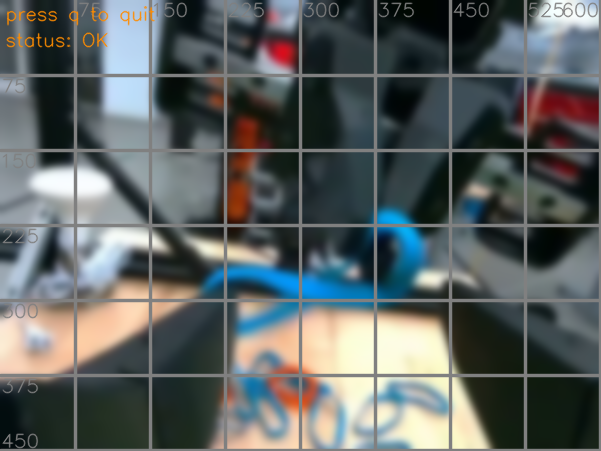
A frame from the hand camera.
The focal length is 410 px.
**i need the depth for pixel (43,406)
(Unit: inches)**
Somewhere near 1.5 inches.

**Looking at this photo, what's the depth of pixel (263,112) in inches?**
Close to 6.7 inches.

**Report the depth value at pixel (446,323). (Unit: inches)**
4.0 inches, roughly.

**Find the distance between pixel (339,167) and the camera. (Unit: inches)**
I'd say 4.4 inches.

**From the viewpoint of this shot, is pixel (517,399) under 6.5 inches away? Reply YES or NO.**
YES

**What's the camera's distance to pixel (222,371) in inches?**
Around 3.5 inches.

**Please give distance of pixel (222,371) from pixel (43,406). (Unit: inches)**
Roughly 2.2 inches.

